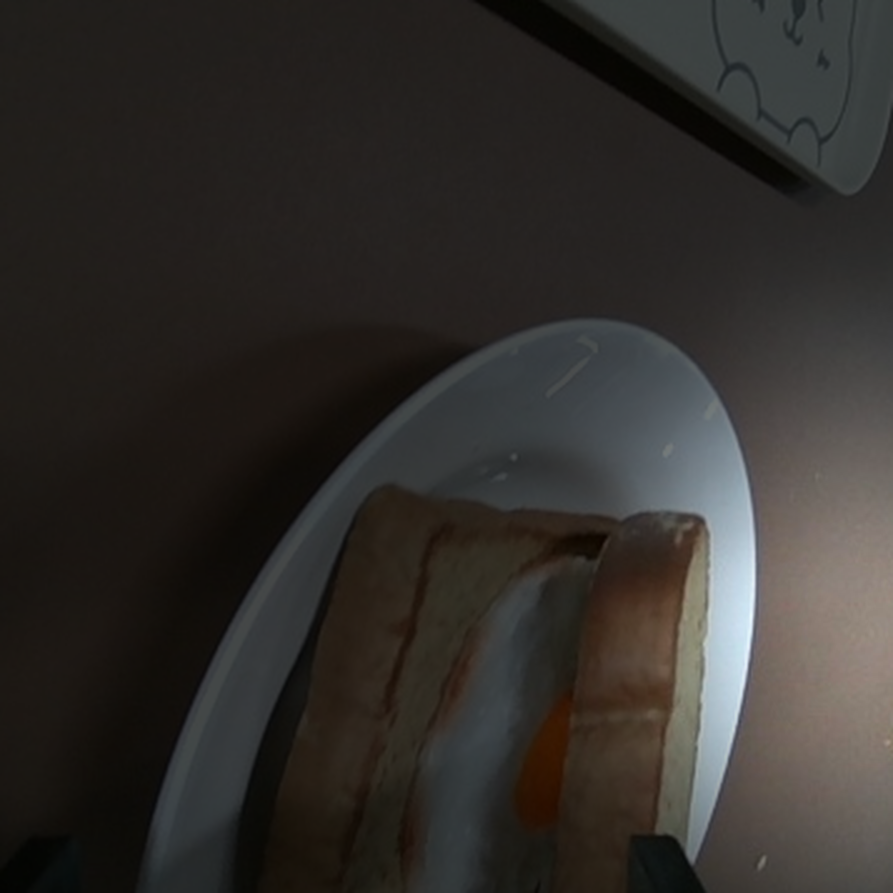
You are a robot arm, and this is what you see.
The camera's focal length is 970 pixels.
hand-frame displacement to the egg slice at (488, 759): right by 2 cm, up by 1 cm, forward by 3 cm
